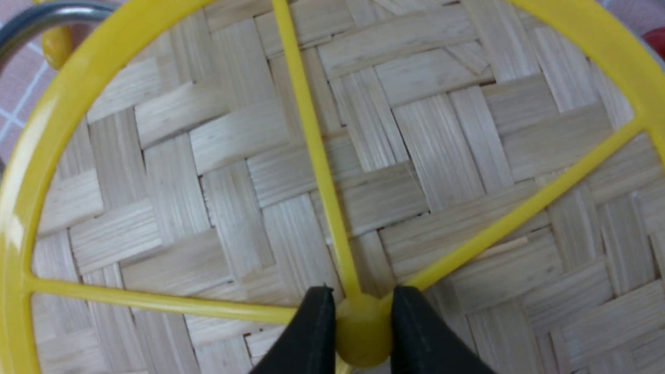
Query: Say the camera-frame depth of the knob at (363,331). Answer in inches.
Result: 4.2 in
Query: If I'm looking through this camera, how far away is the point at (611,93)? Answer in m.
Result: 0.139 m
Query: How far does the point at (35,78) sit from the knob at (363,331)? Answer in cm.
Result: 17.7 cm
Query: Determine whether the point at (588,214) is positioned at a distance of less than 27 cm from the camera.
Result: yep
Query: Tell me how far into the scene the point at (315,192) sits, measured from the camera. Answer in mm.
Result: 137 mm
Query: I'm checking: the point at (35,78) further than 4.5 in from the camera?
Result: yep
